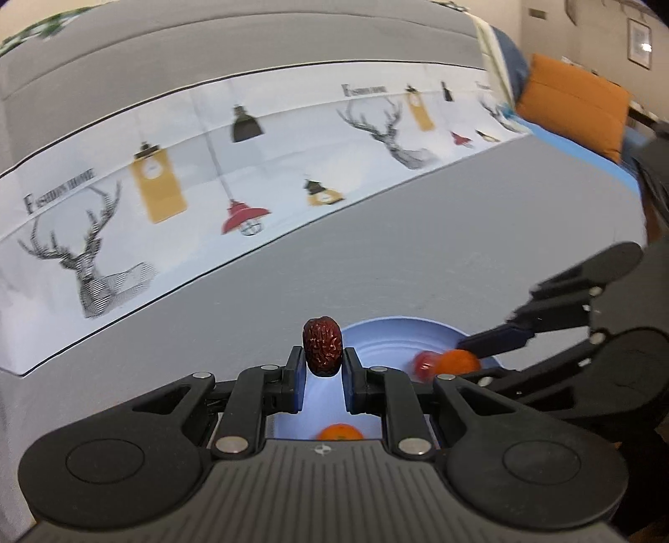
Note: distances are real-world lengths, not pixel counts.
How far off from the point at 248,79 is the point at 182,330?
42.9 cm

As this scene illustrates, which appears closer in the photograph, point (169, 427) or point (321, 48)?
point (169, 427)

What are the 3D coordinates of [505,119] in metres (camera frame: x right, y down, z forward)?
(0.681, -0.604, 0.919)

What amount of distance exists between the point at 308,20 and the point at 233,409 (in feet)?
2.273

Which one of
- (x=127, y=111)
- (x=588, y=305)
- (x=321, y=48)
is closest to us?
(x=588, y=305)

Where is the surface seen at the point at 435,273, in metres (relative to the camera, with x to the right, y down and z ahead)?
(0.137, -0.006, 0.369)

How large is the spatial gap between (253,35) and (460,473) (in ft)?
2.092

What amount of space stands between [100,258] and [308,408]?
366 millimetres

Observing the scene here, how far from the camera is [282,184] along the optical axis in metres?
0.502

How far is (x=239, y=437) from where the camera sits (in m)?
0.062

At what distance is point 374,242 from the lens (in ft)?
1.381

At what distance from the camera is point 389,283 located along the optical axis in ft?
1.180

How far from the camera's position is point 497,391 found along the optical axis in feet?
0.415

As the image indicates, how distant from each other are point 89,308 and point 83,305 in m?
0.013

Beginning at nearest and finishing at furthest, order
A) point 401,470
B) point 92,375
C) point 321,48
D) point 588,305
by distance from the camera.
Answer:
point 401,470 → point 588,305 → point 92,375 → point 321,48

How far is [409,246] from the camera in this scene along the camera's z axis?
1.348 feet

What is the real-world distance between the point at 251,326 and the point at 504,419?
28.7cm

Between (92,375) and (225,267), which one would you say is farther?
(225,267)

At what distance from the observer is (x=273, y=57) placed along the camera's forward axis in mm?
464

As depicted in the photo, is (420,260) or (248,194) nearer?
(420,260)

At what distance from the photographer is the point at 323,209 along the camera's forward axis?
485 mm

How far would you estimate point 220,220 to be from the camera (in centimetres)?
44.6

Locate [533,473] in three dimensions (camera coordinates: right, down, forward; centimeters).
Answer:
(4.2, 3.9, 4.3)
